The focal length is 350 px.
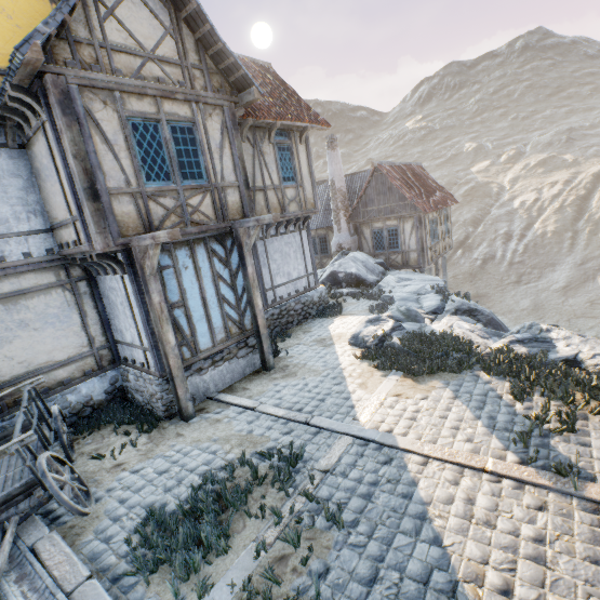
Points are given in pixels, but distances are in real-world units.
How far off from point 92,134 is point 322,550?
25.3ft

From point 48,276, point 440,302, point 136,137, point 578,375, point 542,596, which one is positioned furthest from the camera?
point 440,302

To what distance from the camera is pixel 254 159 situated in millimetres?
10843

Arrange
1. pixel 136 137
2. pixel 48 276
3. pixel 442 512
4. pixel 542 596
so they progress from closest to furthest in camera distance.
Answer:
pixel 542 596, pixel 442 512, pixel 136 137, pixel 48 276

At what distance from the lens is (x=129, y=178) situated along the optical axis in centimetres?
690

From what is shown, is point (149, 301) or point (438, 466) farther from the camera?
point (149, 301)

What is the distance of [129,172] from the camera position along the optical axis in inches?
272

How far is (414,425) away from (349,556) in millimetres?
2720

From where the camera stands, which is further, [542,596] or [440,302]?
[440,302]

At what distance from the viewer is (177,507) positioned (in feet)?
16.4

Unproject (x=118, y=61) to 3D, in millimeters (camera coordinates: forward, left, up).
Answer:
(6740, 3539, 4649)

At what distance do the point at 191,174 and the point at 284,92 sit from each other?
7263 mm

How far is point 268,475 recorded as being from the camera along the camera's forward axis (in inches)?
222

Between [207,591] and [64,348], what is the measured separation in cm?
650

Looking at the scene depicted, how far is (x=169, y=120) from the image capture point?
24.6 ft

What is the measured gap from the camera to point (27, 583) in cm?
444

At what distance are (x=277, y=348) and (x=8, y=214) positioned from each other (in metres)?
7.18

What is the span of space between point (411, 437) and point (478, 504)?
1.55 m

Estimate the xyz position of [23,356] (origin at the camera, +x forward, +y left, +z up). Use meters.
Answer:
(7.48, 6.02, -1.22)

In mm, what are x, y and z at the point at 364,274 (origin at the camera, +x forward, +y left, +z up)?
(16695, -3118, 1245)

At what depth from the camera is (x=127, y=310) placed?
7.99 meters

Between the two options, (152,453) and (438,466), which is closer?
(438,466)

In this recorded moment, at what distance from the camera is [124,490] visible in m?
5.86
